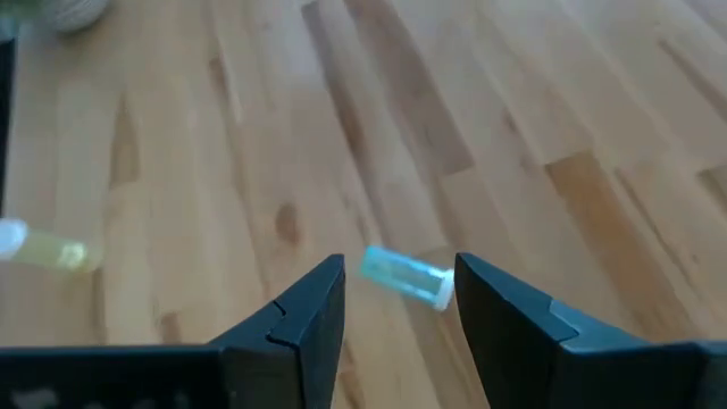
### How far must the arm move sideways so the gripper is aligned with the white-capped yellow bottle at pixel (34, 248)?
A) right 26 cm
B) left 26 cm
B

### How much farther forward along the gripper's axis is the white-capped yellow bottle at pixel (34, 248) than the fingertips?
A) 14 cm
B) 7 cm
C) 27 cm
A

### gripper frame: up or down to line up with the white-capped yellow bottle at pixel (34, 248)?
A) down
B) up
A

